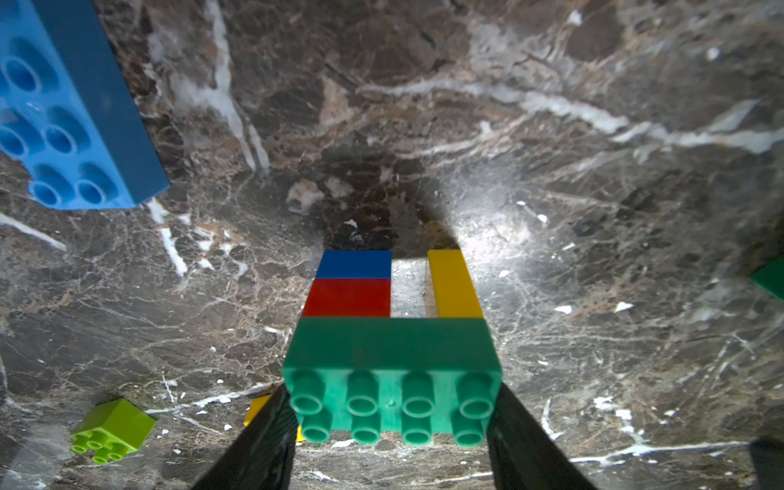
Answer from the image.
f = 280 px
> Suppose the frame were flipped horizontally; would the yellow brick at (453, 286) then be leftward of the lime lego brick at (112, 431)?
Yes.
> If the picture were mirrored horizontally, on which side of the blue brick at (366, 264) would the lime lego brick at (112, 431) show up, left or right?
Right.
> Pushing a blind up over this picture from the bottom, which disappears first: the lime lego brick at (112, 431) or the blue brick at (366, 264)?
The lime lego brick.
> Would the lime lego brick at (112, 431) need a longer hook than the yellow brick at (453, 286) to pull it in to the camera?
Yes.
